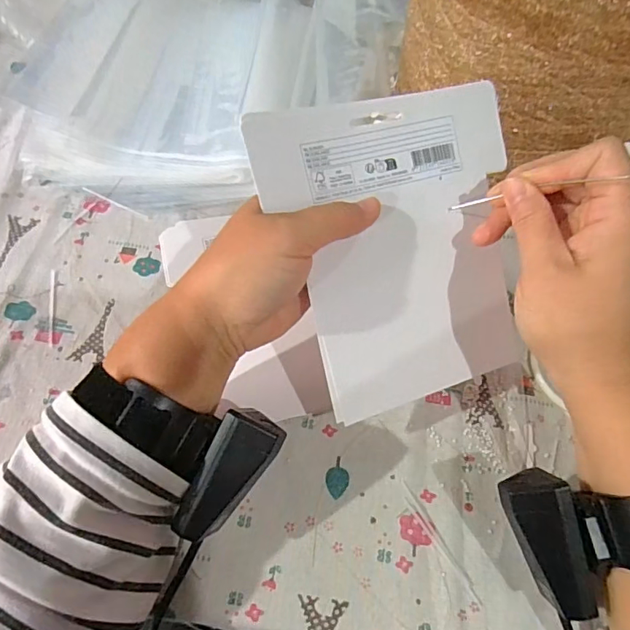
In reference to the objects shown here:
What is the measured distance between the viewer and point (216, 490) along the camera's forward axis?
248 mm

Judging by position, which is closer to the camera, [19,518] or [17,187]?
[19,518]

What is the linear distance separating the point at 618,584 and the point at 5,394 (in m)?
0.379

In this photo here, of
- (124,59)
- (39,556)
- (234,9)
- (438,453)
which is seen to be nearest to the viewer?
(39,556)

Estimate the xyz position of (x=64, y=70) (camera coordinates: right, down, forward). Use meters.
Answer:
(-0.222, -0.217, 0.428)

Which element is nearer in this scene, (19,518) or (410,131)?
(19,518)

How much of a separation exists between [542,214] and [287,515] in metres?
0.226

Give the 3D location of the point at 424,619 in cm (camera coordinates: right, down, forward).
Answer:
(6.1, 17.0, 26.9)

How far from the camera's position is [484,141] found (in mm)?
303

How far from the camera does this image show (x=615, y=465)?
240mm

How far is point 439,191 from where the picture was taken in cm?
29.5

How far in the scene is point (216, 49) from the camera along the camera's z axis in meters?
0.481

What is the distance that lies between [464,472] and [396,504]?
0.050 metres

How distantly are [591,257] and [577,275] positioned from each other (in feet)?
0.039

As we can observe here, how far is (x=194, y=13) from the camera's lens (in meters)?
0.498

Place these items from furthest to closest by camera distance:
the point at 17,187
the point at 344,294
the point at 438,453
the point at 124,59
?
1. the point at 124,59
2. the point at 17,187
3. the point at 438,453
4. the point at 344,294

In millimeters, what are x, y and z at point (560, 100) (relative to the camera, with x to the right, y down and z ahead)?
(176, -154, 346)

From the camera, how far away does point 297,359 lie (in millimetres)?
342

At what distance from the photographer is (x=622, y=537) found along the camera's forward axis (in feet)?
0.779

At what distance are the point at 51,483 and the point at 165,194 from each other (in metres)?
0.269

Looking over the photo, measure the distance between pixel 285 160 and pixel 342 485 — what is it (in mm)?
199

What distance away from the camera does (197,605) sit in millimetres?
268

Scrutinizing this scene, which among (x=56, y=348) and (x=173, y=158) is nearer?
(x=56, y=348)
